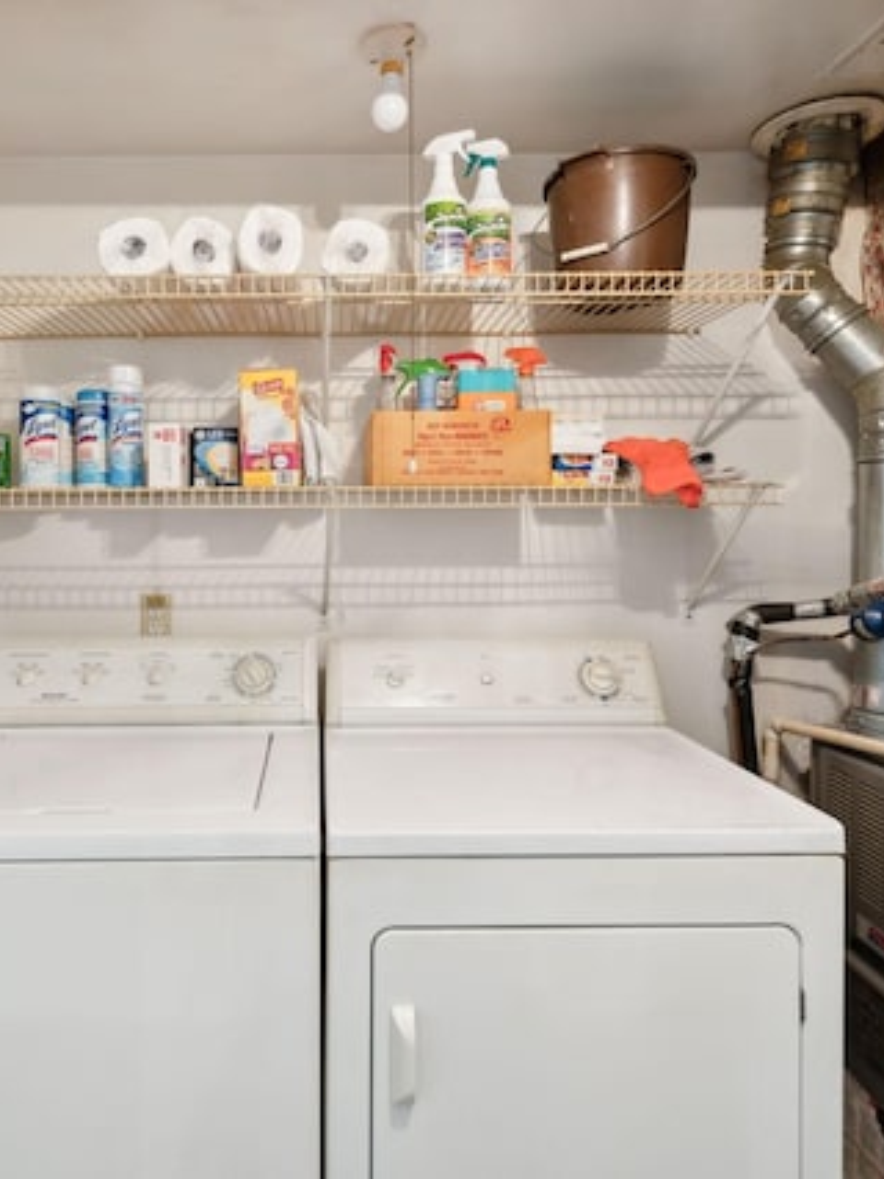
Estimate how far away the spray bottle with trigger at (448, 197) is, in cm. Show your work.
Edges: (449, 132), (440, 282)
Physical size ≈ 30.1 cm
Apparent size = √((449 - 440)² + (282 - 132)²) = 150 px
Focal length ≈ 830 px
Depth = focal length · physical size / apparent size = 830 · 30.1 / 150 = 166.6 cm
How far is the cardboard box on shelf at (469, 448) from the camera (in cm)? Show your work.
Edges: (366, 448), (552, 448)
Physical size ≈ 39.1 cm
Apparent size = 552 - 366 = 186 px
Depth = focal length · physical size / apparent size = 830 · 39.1 / 186 = 174.5 cm
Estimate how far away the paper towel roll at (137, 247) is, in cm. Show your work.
Edges: (96, 246), (169, 246)
Physical size ≈ 14.7 cm
Apparent size = 169 - 96 = 73 px
Depth = focal length · physical size / apparent size = 830 · 14.7 / 73 = 167.1 cm
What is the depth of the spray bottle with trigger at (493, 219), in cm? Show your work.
Edges: (490, 137), (491, 283)
Physical size ≈ 29.3 cm
Apparent size = √((491 - 490)² + (283 - 137)²) = 146 px
Depth = focal length · physical size / apparent size = 830 · 29.3 / 146 = 166.6 cm
